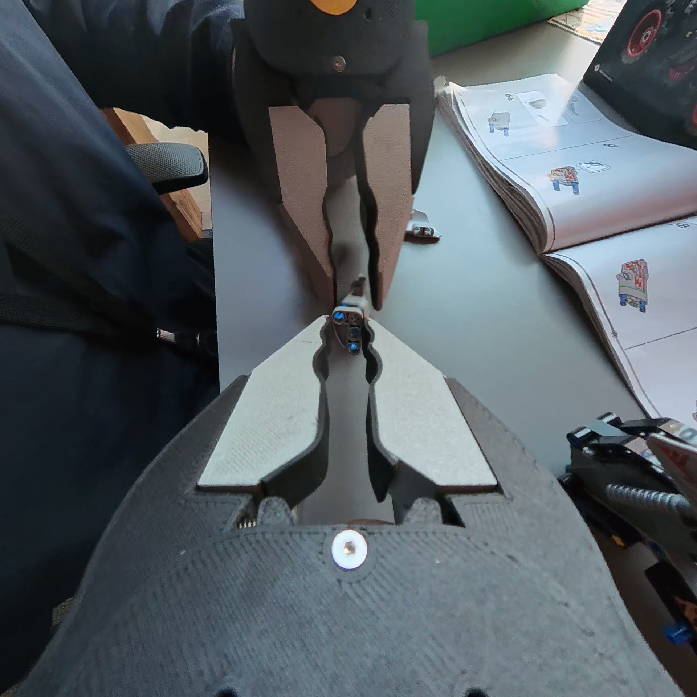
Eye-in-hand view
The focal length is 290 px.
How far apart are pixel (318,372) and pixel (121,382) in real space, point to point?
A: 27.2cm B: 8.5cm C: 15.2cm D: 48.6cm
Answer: C: 15.2cm
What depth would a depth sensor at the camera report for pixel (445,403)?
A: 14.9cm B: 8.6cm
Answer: B: 8.6cm
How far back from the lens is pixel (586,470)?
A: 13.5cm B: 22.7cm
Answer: A: 13.5cm
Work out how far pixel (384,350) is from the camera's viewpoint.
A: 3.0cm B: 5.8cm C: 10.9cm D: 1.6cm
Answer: C: 10.9cm
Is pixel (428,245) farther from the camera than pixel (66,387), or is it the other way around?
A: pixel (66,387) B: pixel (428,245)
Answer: B: pixel (428,245)
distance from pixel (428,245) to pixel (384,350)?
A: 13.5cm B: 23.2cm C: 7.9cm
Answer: A: 13.5cm
